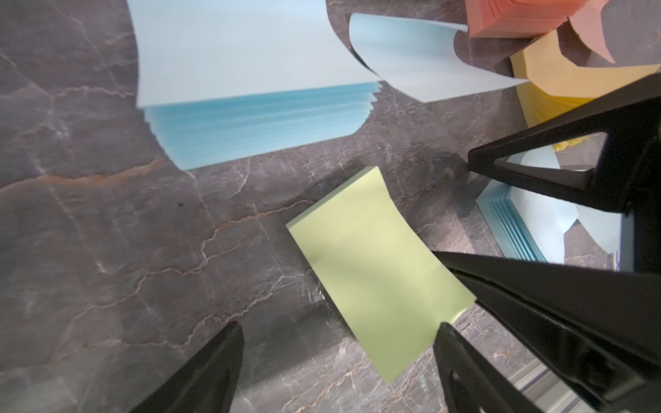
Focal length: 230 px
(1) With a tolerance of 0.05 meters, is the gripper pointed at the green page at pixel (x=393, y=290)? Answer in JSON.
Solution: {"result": true}
